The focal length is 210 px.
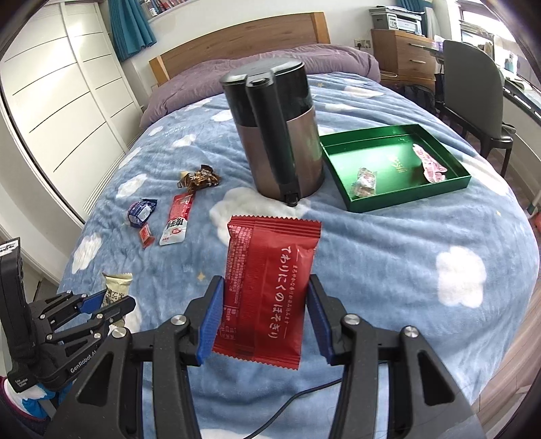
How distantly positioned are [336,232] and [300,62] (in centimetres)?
25.9

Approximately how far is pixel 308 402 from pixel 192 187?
1.460 feet

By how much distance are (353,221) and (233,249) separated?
0.779 ft

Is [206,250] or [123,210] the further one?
[123,210]

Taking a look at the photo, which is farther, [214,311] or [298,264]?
[298,264]

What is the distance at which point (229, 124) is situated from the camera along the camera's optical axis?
0.668 meters

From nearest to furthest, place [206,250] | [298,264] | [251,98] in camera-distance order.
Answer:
[298,264], [251,98], [206,250]

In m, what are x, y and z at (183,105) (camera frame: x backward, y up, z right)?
(-1.105, 0.777, -0.517)

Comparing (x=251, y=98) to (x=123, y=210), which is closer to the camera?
(x=251, y=98)

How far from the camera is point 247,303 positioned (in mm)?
110

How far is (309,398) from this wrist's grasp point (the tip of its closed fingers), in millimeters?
172

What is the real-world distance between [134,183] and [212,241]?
1.507ft

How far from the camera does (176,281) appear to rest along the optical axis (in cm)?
33.0

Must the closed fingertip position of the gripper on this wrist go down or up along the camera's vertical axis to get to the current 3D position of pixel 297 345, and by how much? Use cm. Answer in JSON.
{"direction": "down", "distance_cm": 3.2}

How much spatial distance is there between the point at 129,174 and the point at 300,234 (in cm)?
81.6

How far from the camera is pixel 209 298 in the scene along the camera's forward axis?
0.311 ft

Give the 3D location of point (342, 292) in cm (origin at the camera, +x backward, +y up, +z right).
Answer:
(-24.5, -8.4, 10.0)

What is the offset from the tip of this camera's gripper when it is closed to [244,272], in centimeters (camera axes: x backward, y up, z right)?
(1.5, 1.1, -1.2)

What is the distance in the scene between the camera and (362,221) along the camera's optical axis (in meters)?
0.294

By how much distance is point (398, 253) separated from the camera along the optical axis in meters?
0.251

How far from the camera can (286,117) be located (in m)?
0.259

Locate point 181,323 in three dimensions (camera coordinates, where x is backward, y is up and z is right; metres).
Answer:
(-0.073, -0.039, -0.033)

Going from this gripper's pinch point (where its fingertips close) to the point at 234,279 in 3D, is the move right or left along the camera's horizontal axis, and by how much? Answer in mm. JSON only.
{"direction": "left", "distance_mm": 18}

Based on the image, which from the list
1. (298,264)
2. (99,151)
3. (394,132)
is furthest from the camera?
(99,151)

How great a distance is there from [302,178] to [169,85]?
1.467 metres

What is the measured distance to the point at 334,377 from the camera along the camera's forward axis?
183 mm

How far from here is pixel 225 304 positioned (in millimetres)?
113
